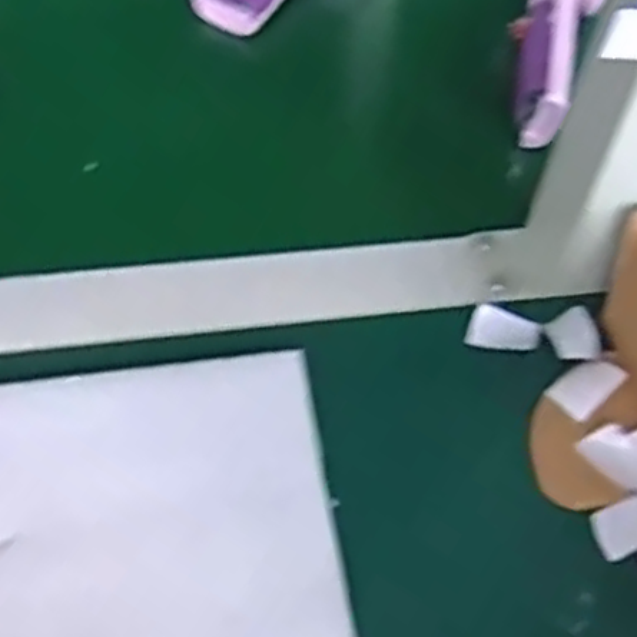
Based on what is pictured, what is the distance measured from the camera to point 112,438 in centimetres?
40.3

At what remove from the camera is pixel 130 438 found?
40.3 cm

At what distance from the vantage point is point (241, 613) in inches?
14.46

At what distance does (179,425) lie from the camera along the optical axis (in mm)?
408

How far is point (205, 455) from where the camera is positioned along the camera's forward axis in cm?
40.0

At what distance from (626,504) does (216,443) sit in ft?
0.565

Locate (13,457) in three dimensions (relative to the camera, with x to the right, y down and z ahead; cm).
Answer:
(-12.4, 5.7, 39.7)

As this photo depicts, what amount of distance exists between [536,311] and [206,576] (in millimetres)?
196

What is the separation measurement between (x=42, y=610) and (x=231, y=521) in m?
0.078

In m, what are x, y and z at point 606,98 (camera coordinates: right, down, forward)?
(0.113, -0.086, 0.386)

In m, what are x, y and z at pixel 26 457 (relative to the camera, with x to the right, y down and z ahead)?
(-0.118, 0.057, 0.397)

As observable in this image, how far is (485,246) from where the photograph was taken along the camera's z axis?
476 mm

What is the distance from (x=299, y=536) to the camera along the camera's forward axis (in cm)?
38.4

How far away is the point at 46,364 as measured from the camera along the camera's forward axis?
1.407 ft

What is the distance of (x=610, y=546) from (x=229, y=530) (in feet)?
0.508

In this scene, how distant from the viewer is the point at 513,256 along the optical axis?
0.465 meters

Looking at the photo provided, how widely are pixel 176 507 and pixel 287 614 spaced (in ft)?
0.203
